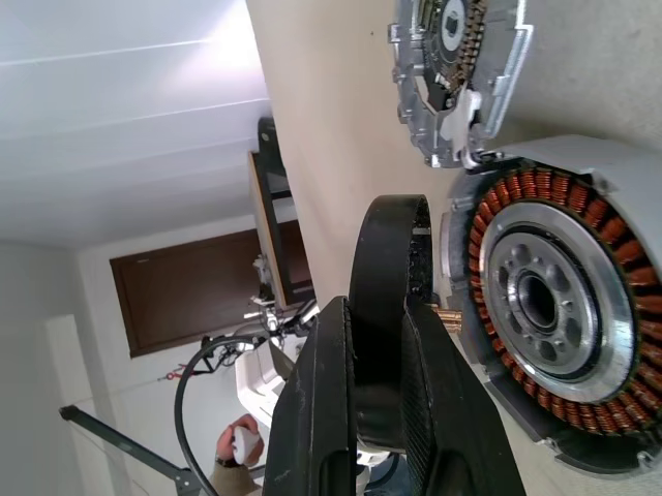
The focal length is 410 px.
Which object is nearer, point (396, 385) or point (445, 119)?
point (396, 385)

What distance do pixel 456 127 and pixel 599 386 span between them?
0.271ft

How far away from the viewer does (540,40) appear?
4.99 inches

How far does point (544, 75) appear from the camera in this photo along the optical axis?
12.8 centimetres

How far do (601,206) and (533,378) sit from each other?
0.063 metres

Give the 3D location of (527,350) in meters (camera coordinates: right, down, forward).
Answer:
(0.063, 0.033, 0.129)

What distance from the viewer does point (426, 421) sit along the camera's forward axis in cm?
6.5

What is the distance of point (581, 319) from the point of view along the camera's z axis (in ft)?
0.341

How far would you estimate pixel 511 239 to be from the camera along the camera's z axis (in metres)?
0.124

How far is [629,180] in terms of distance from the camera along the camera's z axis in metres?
0.086

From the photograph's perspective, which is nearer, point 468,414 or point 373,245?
point 468,414

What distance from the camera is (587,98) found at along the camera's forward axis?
0.116 m

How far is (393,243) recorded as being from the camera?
100 mm

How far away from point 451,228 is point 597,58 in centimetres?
6.8

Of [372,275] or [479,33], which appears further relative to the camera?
[479,33]

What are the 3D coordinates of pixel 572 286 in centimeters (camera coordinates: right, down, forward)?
(6.2, 1.0, 10.3)

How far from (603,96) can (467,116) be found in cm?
3.6

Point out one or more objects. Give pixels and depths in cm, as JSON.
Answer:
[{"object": "grey ribbed disc", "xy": [455, 62], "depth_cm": 13.5}]
